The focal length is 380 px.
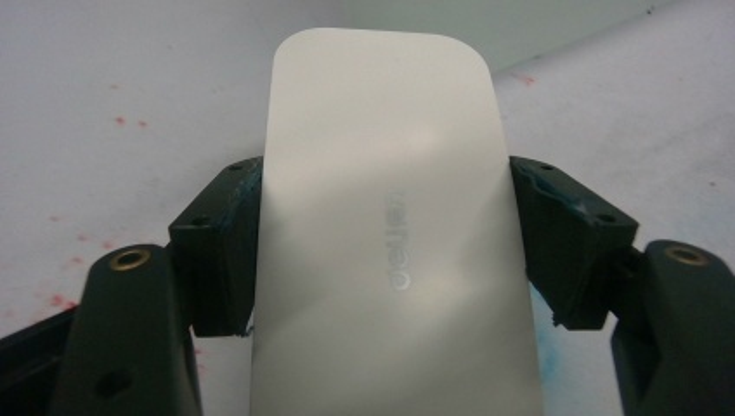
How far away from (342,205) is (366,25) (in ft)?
0.49

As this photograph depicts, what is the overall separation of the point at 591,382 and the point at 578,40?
166mm

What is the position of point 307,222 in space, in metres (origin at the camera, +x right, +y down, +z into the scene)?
(-0.015, 0.004, 0.096)

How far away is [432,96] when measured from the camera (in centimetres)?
10.7

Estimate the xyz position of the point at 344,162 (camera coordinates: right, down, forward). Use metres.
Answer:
(-0.006, -0.012, 0.100)

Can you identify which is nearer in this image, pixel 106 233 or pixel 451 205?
pixel 451 205

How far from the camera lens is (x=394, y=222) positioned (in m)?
0.10

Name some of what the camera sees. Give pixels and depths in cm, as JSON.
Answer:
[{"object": "flat white rounded-rectangle eraser", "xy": [382, 252], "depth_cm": 9.5}]

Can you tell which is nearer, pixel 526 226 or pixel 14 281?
pixel 526 226

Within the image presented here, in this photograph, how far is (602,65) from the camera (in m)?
0.19

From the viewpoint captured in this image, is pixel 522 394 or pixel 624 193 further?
pixel 624 193

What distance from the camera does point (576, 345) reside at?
13.2cm

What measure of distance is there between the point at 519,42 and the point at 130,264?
0.19m

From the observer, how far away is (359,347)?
0.290 ft

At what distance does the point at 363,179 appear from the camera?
0.326 ft

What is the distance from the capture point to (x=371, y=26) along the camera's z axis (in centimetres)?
20.7

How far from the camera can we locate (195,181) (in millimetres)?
167

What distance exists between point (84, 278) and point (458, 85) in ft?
0.52
